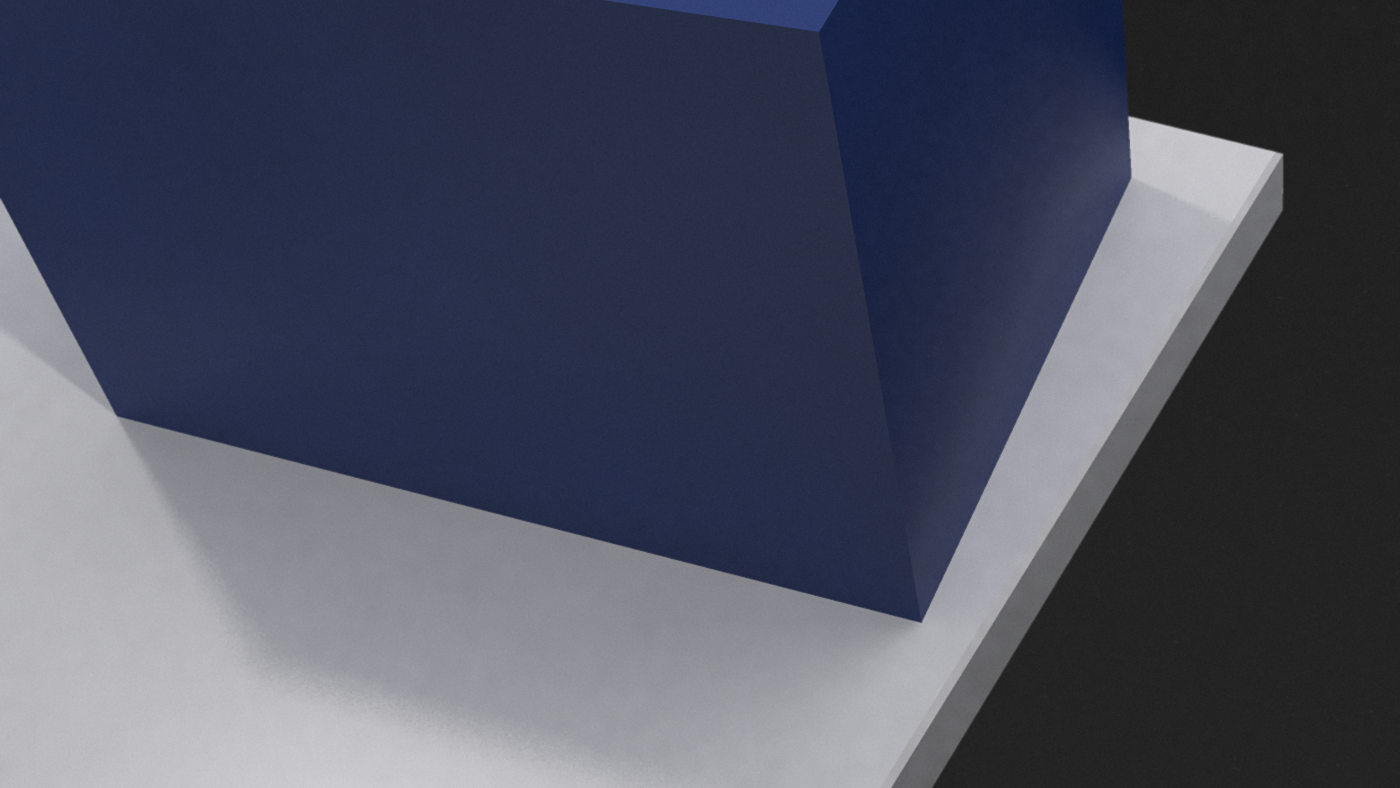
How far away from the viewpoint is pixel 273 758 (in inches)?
26.75

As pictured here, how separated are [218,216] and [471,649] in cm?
15.0

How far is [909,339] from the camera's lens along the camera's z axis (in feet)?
2.01

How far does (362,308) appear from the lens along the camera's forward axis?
677mm

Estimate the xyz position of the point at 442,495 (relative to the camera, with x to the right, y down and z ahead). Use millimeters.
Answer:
(-83, 33, 737)

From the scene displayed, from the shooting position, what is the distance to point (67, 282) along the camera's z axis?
740mm

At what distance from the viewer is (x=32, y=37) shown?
648 mm

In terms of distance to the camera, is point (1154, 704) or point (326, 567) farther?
point (1154, 704)

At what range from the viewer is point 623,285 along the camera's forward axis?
0.61 m

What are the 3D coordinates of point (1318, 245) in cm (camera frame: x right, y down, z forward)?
(53.8, -12.9, 198.9)

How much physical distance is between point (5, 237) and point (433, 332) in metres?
0.28

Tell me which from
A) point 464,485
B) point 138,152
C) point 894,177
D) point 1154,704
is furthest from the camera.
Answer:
point 1154,704

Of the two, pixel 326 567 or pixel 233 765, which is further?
pixel 326 567

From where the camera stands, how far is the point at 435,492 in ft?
2.42

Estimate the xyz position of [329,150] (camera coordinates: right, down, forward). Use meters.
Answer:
(-0.102, -0.067, 0.626)

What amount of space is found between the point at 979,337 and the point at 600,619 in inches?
5.63

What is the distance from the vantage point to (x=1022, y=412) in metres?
0.72

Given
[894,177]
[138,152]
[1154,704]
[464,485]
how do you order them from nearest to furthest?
[894,177] → [138,152] → [464,485] → [1154,704]

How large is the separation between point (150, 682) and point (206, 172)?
0.16 m

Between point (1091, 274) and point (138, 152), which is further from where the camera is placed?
point (1091, 274)

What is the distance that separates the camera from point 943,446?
65.7 cm

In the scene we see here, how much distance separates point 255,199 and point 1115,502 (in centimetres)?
127.0

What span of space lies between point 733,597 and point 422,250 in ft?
0.47
